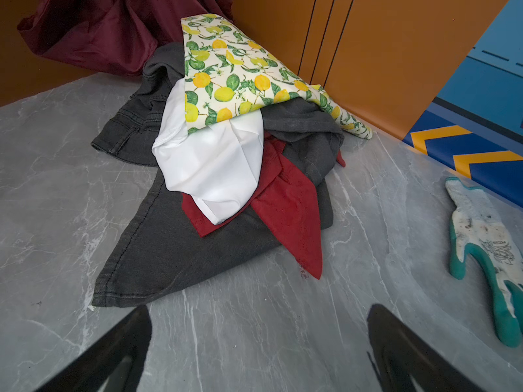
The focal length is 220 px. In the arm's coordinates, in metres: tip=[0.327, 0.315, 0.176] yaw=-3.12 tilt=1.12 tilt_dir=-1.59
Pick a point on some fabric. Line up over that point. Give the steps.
Fabric: pixel (208, 164)
Spot straight below the gripper: (243, 345)
Gap right in the image: about -0.051 m
Gap up in the image: about 0.173 m
Image right, in the arm's axes = (cos(yaw), sin(yaw)) = (cos(-3.12), sin(-3.12)) = (-1.000, -0.022)
Image up, in the arm's axes = (-sin(yaw), cos(yaw)) = (0.022, -1.000)
Move = gap right * image right + gap up * image up = -0.051 * (-1.000, -0.022) + 0.173 * (0.022, -1.000) = (0.055, -0.172) m
New position = tip + move = (0.327, 0.315) + (0.055, -0.172) = (0.382, 0.143) m
Length of the move = sqrt(0.055^2 + (-0.172)^2) = 0.181 m
Lined up already (within 0.02 m)? 0.181 >= 0.02, so no
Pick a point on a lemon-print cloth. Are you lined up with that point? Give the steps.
Lemon-print cloth: pixel (237, 78)
Spot straight below the gripper: (243, 345)
Gap right in the image: about -0.021 m
Gap up in the image: about 0.264 m
Image right, in the arm's axes = (cos(yaw), sin(yaw)) = (cos(-3.12), sin(-3.12)) = (-1.000, -0.022)
Image up, in the arm's axes = (-sin(yaw), cos(yaw)) = (0.022, -1.000)
Move = gap right * image right + gap up * image up = -0.021 * (-1.000, -0.022) + 0.264 * (0.022, -1.000) = (0.027, -0.264) m
New position = tip + move = (0.327, 0.315) + (0.027, -0.264) = (0.354, 0.051) m
Length of the move = sqrt(0.027^2 + (-0.264)^2) = 0.265 m
Lined up (within 0.02 m)? 0.265 >= 0.02, so no
